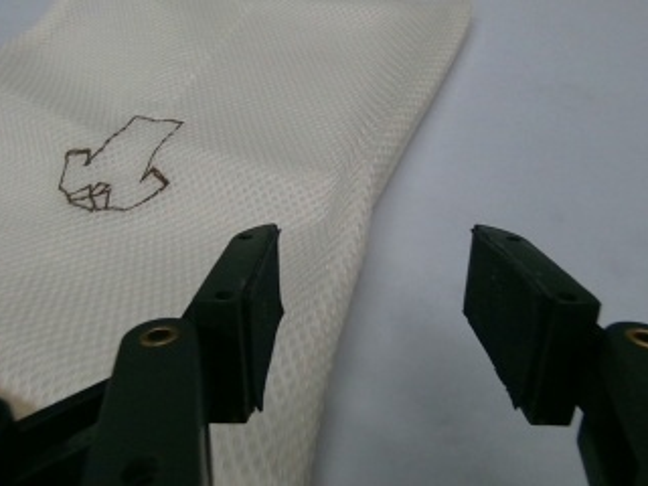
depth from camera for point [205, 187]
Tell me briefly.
Somewhere near 208 mm.
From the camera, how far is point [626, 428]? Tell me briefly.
Point [626, 428] sits about 58 mm away.
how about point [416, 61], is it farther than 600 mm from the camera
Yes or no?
no
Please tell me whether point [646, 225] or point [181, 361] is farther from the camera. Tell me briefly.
Looks like point [646, 225].
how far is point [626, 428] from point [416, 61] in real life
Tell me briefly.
Estimated: 234 mm.
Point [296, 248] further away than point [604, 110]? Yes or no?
no
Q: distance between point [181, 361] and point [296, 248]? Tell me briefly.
They're about 122 mm apart.
